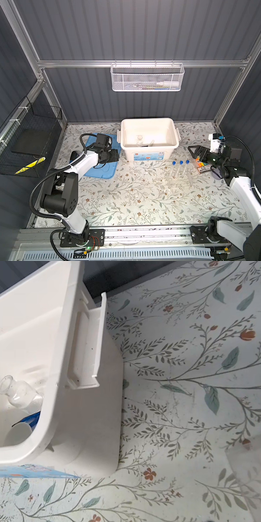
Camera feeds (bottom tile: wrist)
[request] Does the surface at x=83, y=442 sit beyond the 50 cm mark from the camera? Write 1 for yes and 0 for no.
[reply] 0
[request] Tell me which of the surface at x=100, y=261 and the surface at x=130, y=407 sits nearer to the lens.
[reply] the surface at x=130, y=407
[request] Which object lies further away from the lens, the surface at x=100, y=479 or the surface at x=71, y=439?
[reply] the surface at x=100, y=479
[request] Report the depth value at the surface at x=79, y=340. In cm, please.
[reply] around 22.9 cm
